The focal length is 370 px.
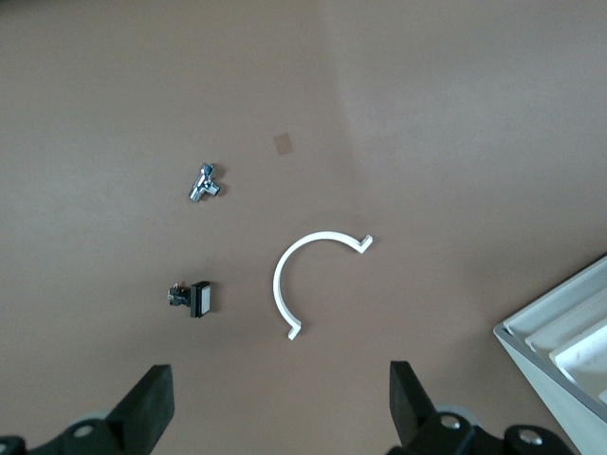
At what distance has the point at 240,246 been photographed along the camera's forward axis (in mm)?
569

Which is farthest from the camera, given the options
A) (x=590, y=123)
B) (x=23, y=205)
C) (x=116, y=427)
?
(x=23, y=205)

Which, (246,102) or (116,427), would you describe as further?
(246,102)

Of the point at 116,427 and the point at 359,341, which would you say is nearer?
the point at 116,427

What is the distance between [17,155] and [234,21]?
395 millimetres

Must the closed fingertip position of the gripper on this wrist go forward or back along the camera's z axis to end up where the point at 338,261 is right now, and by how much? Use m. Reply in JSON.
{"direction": "forward", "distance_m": 0.401}

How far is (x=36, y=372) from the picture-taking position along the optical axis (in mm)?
603

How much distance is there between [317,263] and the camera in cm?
56.7

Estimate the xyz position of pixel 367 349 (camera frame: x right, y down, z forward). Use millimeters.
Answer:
(96, 186, 579)

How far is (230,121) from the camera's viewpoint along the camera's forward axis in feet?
1.802

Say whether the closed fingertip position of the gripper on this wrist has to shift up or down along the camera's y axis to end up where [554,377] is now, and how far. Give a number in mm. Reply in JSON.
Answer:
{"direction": "down", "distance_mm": 106}

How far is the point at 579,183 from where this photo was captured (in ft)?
1.772

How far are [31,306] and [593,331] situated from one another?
2.607 ft

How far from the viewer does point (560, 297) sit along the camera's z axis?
0.543m

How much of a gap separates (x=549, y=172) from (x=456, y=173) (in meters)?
0.137

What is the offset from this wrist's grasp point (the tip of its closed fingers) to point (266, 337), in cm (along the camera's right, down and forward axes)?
(-5.4, 10.6, 41.9)

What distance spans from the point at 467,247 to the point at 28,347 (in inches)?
28.39

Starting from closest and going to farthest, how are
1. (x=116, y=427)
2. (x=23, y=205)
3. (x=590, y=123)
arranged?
(x=116, y=427)
(x=590, y=123)
(x=23, y=205)

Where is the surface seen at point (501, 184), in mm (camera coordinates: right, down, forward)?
(290, -71, 545)

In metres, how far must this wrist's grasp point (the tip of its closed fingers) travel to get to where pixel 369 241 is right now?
0.395

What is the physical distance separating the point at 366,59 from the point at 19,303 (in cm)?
66.8

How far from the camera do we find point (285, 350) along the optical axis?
58.4 centimetres

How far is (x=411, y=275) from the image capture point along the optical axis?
1.851ft

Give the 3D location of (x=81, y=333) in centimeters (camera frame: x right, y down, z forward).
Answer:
(-36.7, 16.5, 59.3)

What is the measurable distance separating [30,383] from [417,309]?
2.115 ft

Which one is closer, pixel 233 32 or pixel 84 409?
pixel 233 32

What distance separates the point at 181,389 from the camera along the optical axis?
1.958 ft
